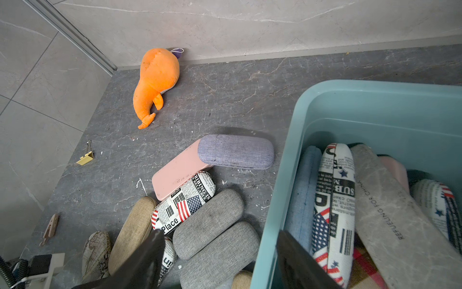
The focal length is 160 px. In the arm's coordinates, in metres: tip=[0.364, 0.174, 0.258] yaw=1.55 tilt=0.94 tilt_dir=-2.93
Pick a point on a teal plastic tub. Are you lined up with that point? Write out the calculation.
Teal plastic tub: at (405, 118)
Where the gripper would land if lowered vertically: (262, 230)
Offset right in the picture ≈ 0.174 m
Offset up in the picture ≈ 0.104 m
Picture right, in the arm's axes = (cos(yaw), sin(yaw)) = (cos(1.55), sin(1.55)) = (0.021, 1.000)
Picture up, in the arm's axes = (-sin(yaw), cos(yaw)) = (-1.000, 0.021)
Move = offset right · picture right + offset up · picture up = 0.174 · (0.021, 1.000) + 0.104 · (-1.000, 0.021) = (-0.100, 0.176) m
New position = tip + move = (0.364, 0.174) + (-0.100, 0.176) = (0.264, 0.350) m
Length of the move = √((-0.100)² + 0.176²) = 0.202 m
Lined up (within 0.02 m)? 0.202 ≥ 0.02, so no
